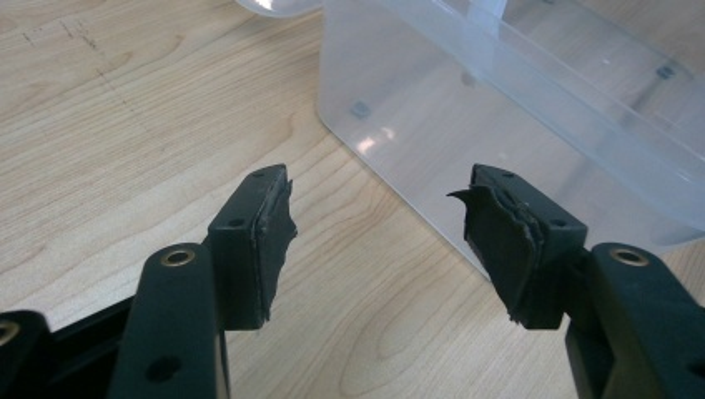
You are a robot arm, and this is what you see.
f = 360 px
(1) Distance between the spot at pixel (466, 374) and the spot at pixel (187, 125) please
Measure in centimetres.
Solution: Approximately 18.8 cm
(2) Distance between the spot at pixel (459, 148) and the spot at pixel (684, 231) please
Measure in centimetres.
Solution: Approximately 7.4 cm
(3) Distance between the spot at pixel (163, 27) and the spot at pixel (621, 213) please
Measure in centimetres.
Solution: Approximately 26.9 cm
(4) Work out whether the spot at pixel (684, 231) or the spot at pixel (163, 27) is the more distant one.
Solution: The spot at pixel (163, 27)
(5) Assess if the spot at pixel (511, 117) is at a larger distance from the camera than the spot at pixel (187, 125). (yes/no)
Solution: No
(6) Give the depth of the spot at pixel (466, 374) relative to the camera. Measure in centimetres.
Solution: Approximately 15.5 cm
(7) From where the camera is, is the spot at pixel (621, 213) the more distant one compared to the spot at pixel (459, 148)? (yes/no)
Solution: No
